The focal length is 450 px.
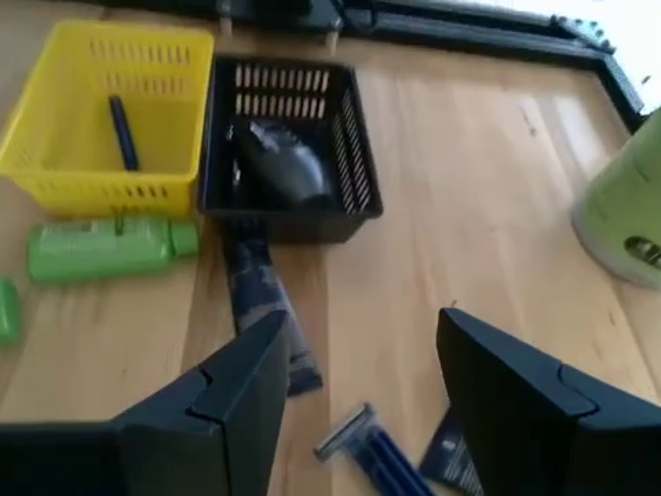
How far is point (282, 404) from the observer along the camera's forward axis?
0.095 meters

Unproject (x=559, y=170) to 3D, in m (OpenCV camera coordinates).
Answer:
(0.211, -0.072, 0.409)

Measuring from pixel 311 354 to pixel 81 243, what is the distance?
15.3cm

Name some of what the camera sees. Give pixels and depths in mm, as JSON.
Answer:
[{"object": "blue razor", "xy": [361, 441], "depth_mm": 249}, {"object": "black basket", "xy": [354, 166], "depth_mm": 322}, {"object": "dark packet", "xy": [256, 296], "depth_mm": 266}]

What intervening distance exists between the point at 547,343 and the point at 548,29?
406 millimetres

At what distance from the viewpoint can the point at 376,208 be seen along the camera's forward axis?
0.275 metres

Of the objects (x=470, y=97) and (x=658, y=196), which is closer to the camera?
(x=658, y=196)

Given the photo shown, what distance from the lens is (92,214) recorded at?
296 mm

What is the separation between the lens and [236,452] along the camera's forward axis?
6.2cm

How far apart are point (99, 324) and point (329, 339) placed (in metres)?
0.139

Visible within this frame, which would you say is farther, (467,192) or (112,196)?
(467,192)

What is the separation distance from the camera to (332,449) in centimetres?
24.6

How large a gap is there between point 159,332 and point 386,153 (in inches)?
9.16

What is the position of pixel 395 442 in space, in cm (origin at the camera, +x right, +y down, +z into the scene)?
(3.7, 11.1, 25.4)

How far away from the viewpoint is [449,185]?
375 mm

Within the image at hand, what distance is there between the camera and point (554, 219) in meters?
0.372

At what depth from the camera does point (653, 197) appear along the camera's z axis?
29.8 centimetres

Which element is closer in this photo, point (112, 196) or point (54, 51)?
point (112, 196)
